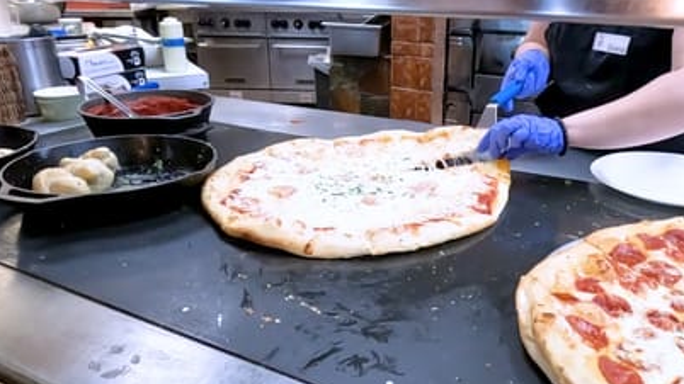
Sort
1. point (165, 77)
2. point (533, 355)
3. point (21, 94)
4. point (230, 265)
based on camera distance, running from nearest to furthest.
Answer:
point (533, 355)
point (230, 265)
point (21, 94)
point (165, 77)

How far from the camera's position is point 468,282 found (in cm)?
90

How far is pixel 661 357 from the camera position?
0.72 metres

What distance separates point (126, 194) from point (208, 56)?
14.2 ft

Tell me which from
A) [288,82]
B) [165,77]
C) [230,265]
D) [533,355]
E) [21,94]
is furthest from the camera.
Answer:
[288,82]

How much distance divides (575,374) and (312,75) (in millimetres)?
4552

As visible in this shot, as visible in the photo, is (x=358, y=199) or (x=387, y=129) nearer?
(x=358, y=199)

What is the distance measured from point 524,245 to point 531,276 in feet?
0.55

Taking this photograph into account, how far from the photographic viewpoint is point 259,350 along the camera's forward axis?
738 mm

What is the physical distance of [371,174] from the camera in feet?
4.50

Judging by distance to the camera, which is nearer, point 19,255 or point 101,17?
point 19,255

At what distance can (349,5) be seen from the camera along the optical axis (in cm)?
45

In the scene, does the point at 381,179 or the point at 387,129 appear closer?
the point at 381,179

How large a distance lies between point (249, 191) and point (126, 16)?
199 inches

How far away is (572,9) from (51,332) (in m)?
0.72

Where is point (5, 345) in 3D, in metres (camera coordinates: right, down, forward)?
(-0.41, 0.19, 0.77)

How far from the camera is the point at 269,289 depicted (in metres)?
0.88

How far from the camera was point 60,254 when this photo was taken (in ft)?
3.25

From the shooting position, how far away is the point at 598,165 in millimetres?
1304

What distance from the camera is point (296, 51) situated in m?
5.02

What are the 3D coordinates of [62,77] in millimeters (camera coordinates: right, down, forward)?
(-864, -356, 1948)

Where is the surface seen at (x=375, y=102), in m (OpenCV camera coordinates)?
(0.21, -0.56, 3.80)

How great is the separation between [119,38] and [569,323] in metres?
2.30
